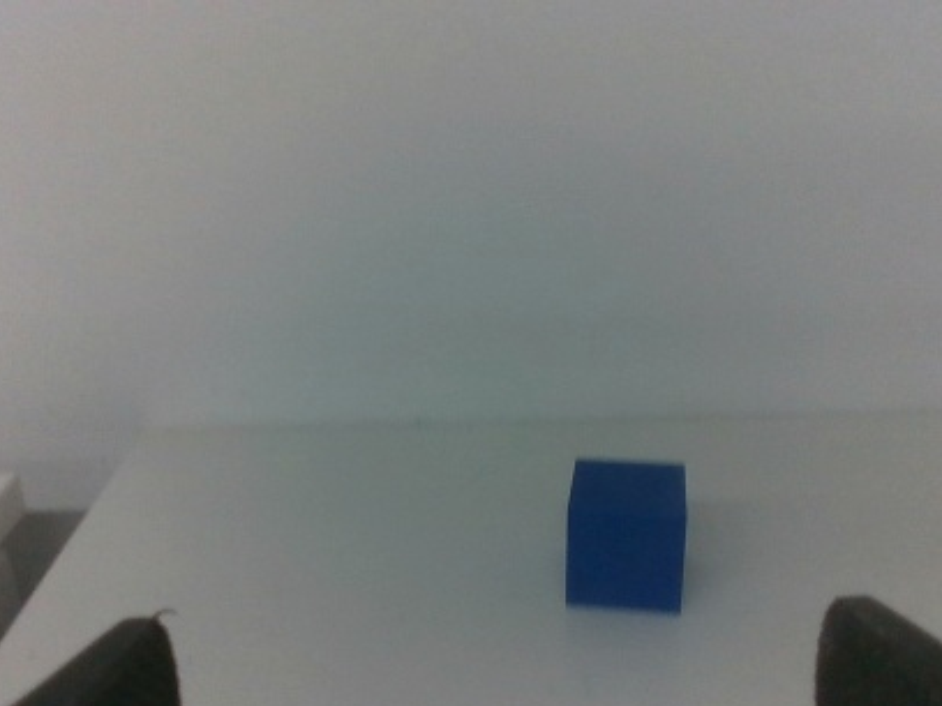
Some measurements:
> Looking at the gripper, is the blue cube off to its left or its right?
Right.
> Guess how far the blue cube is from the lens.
448mm.
